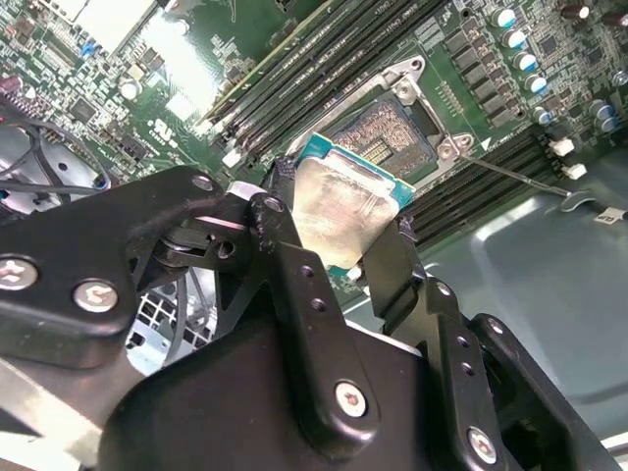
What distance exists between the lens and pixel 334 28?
0.195m

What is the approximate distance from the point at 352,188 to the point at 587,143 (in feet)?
0.587

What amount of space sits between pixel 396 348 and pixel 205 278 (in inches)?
9.83

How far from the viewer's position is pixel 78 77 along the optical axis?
0.212 m

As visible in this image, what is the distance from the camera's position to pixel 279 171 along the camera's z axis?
0.133 meters

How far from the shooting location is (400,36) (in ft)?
0.643

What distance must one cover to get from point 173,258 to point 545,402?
9.6cm

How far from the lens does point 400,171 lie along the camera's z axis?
241mm

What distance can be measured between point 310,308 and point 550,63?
0.687 feet

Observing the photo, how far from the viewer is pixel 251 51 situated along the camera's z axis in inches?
8.05

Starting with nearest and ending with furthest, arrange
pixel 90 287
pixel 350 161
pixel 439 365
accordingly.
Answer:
pixel 90 287
pixel 439 365
pixel 350 161

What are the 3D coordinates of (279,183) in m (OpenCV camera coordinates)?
(-0.011, -0.016, 0.129)

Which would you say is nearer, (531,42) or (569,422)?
(569,422)

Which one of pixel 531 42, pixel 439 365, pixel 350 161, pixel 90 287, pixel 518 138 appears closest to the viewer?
pixel 90 287

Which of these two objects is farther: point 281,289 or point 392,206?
point 392,206

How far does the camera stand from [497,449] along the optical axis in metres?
0.068

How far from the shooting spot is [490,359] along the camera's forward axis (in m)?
0.105

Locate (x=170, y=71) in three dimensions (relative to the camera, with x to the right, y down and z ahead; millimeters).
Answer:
(-77, -89, 210)

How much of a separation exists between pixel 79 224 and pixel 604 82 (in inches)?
10.20

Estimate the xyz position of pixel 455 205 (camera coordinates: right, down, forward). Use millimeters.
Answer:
(95, -19, 256)

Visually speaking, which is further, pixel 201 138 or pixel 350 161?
pixel 201 138

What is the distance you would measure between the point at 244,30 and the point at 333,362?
7.34 inches

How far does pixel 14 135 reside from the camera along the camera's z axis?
0.791ft
